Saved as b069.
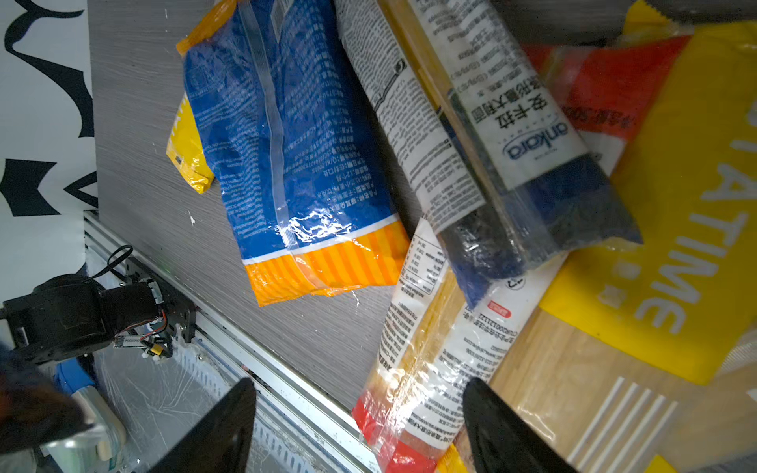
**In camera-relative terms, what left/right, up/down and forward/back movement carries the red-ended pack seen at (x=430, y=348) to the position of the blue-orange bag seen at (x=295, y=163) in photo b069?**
Left: 3.7 inches / up: 4.6 inches / forward: 1.2 inches

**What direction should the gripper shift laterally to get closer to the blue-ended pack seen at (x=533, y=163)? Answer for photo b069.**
Right

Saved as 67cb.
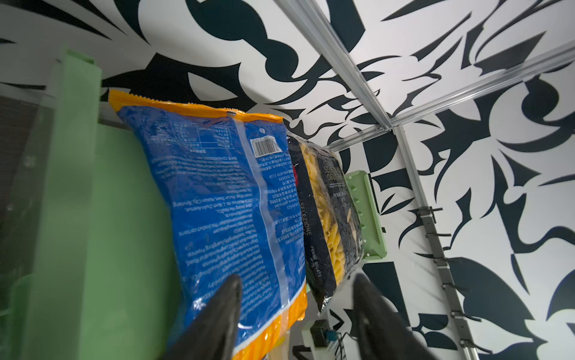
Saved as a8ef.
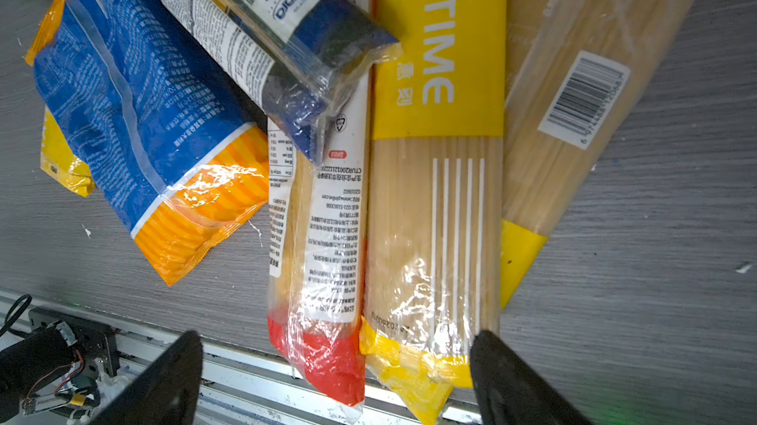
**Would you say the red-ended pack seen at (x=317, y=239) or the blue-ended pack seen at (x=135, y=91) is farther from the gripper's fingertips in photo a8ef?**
The blue-ended pack

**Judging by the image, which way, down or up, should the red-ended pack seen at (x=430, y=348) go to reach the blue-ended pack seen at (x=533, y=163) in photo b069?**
Up

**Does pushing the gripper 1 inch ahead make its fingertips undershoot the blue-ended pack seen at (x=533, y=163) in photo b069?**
Yes

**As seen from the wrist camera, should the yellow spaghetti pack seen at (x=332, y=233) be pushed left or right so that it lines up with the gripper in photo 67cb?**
Left

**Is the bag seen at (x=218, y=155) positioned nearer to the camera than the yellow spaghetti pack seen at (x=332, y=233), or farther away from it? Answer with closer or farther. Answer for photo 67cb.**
Closer

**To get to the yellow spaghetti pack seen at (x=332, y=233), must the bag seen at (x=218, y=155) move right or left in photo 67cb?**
Right

